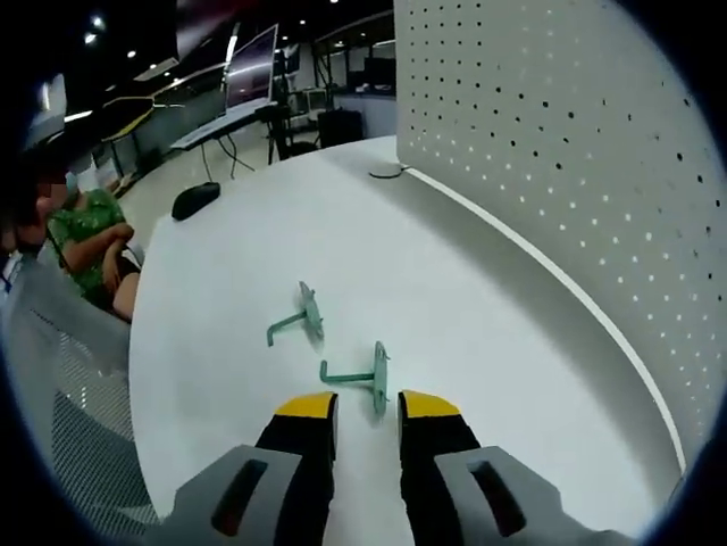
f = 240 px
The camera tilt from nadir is 44°.
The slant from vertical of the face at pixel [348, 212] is 90°.
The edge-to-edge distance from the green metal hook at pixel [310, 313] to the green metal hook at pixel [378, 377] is 1.6 cm.
